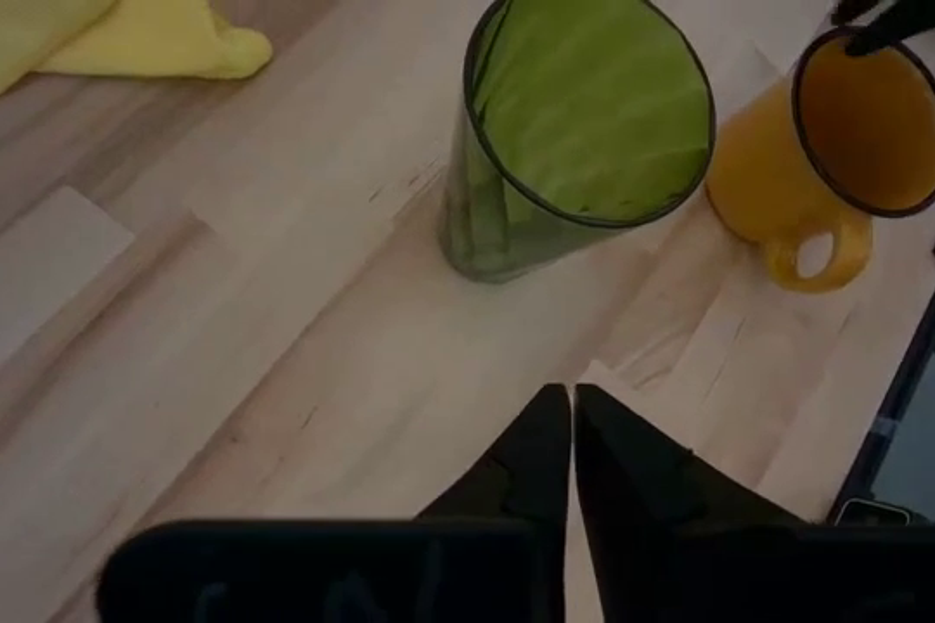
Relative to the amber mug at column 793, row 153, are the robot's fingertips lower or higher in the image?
lower

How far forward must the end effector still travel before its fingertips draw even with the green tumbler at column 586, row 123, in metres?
0.161

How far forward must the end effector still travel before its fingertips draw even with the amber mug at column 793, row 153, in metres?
0.218

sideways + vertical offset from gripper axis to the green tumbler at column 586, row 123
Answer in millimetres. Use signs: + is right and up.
(17, 52)

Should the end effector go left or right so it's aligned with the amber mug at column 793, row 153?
right

